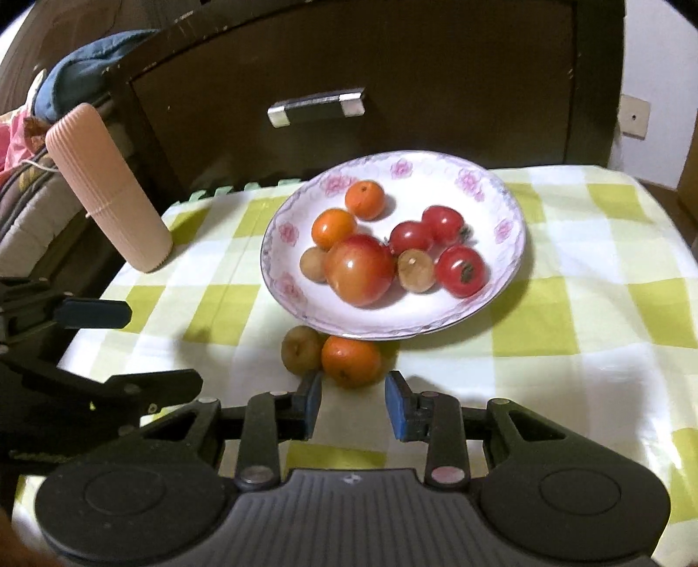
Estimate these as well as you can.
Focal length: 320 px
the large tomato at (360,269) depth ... 19 cm
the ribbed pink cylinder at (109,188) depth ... 22 cm
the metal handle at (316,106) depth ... 25 cm
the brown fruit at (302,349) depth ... 19 cm
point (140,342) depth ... 25 cm
